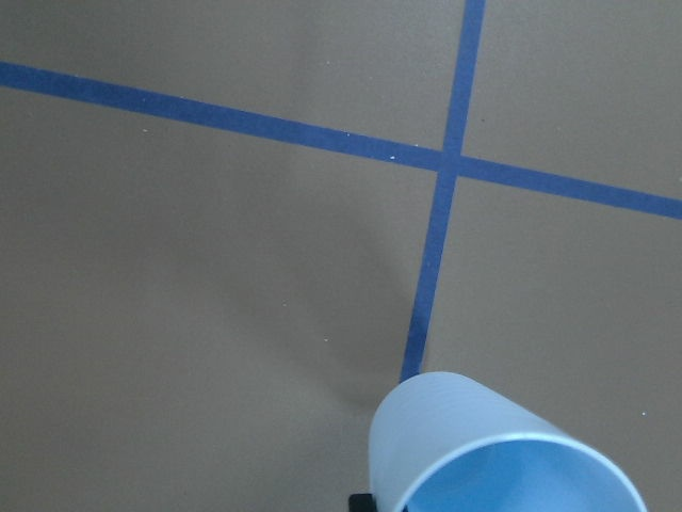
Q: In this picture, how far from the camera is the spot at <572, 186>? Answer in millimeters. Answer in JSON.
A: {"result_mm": 254}
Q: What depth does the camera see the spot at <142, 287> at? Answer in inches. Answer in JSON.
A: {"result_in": 8.8}
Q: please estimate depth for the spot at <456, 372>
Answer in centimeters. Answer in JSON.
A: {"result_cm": 25.5}
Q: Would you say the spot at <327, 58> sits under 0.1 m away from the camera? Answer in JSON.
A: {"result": false}
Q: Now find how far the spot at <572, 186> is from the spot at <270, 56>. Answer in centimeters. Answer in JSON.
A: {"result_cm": 16.3}
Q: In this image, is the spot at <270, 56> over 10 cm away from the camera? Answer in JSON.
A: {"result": true}
